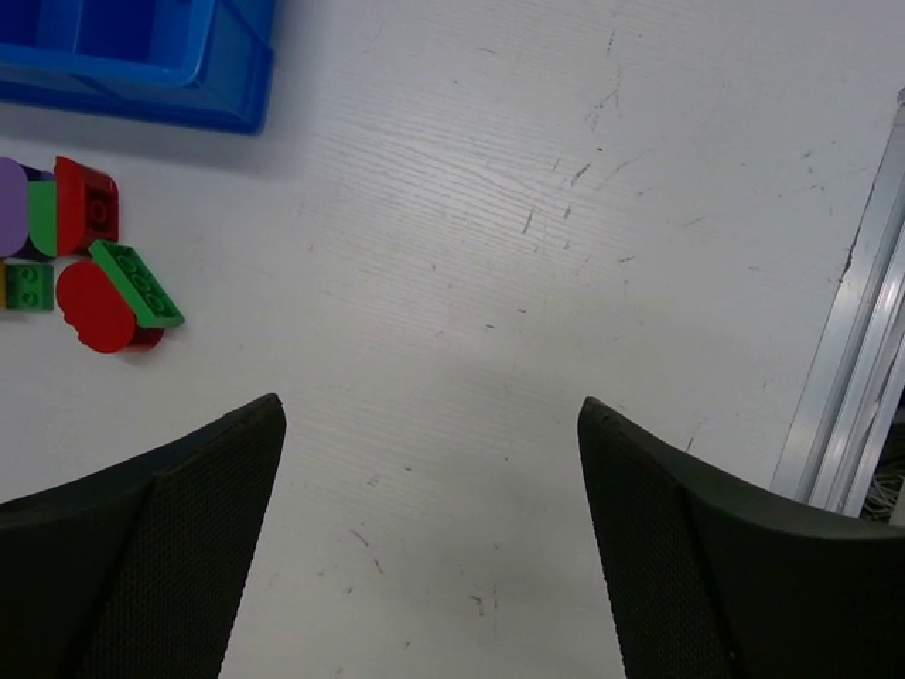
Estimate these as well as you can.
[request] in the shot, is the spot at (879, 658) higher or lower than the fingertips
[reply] lower
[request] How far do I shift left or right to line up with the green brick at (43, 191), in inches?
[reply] left: 10.0 in
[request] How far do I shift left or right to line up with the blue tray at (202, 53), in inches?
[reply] left: 4.8 in
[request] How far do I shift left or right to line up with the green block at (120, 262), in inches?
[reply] left: 8.2 in
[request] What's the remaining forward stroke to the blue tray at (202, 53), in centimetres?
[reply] 20.9 cm
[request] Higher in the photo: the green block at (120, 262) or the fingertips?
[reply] the green block at (120, 262)
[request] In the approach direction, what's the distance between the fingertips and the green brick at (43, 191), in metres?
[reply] 0.212 m
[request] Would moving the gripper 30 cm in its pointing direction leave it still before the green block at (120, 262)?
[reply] no
